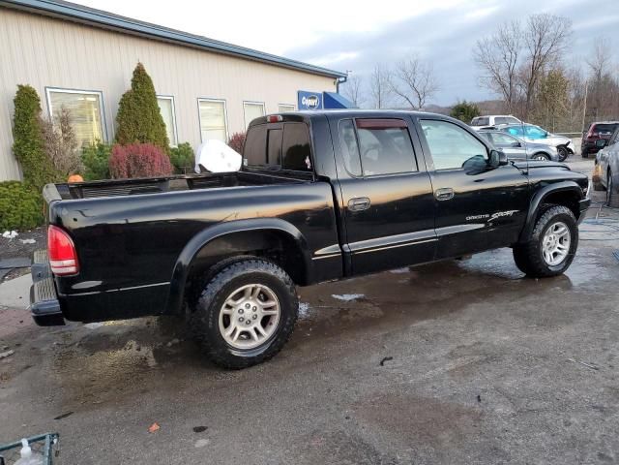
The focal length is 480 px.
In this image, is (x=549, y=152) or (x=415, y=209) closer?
(x=415, y=209)

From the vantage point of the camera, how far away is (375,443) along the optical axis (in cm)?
271

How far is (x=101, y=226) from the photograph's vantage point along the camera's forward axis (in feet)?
10.1

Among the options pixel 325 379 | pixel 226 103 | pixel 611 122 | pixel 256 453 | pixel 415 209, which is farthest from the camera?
pixel 611 122

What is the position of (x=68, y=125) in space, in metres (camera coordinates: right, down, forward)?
(-4.78, -2.12, 9.52)

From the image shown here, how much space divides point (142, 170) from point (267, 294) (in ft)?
23.0

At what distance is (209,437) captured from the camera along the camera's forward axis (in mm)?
2852

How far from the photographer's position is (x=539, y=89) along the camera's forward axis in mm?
34125

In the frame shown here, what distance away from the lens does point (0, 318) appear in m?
4.99

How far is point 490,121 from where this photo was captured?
2450 cm

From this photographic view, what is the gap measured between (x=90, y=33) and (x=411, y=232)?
9.38 m

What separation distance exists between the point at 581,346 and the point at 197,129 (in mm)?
11703

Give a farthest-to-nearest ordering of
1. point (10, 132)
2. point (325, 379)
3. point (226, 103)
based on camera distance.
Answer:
1. point (226, 103)
2. point (10, 132)
3. point (325, 379)

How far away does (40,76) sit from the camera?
9.45 m

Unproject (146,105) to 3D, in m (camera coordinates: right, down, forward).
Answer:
(-3.75, -2.93, 11.05)

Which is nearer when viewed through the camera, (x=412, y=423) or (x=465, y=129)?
(x=412, y=423)

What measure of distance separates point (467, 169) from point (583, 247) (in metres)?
3.40

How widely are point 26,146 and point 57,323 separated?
23.4ft

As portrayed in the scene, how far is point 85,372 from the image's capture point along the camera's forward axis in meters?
3.78

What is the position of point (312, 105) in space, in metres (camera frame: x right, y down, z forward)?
(0.13, -4.84, 18.27)

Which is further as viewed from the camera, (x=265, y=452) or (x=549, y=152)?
(x=549, y=152)

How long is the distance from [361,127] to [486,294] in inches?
92.1

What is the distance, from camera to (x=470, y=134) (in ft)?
16.1
